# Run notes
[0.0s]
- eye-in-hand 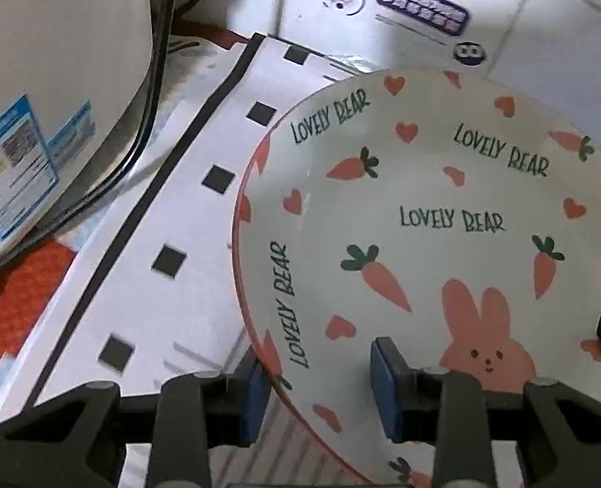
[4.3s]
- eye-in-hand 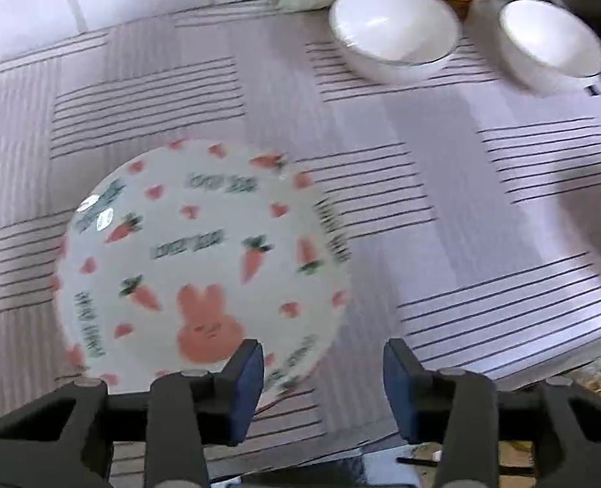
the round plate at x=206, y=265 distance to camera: 13 in
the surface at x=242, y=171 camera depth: 14 in
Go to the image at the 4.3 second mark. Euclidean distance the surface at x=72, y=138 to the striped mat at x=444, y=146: 13 in
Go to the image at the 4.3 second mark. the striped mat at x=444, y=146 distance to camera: 16 in
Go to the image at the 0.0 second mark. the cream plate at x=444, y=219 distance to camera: 8 in
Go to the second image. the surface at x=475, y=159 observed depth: 16 in
